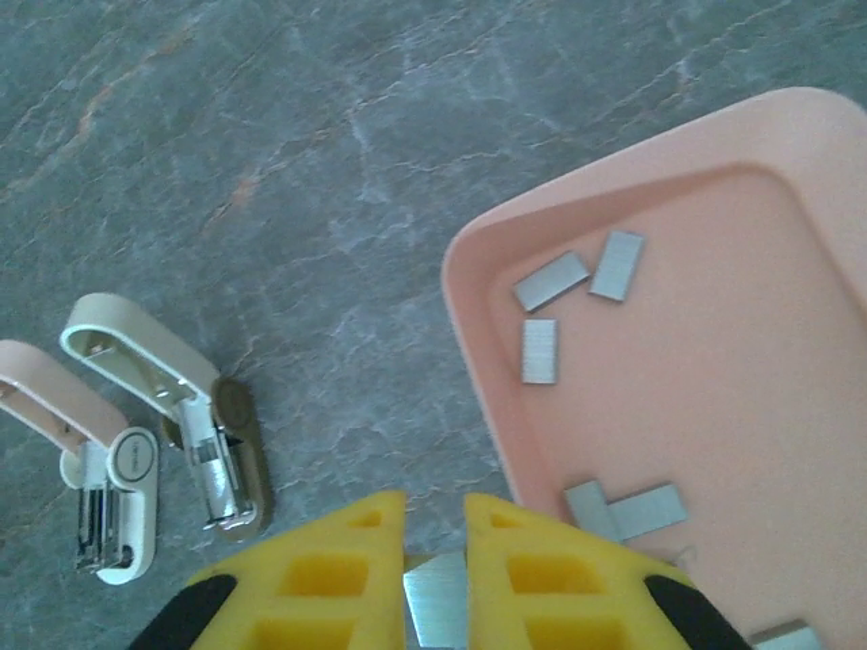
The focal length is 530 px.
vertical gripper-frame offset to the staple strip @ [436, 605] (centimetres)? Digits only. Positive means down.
+1.3

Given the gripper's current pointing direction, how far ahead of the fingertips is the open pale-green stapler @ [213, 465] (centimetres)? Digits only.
9.6

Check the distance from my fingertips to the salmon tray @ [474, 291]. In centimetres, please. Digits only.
11.5

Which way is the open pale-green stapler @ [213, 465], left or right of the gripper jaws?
left

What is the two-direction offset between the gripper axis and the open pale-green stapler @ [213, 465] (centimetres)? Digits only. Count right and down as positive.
(-9.1, +7.2)

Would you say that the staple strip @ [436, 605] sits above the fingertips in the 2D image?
no

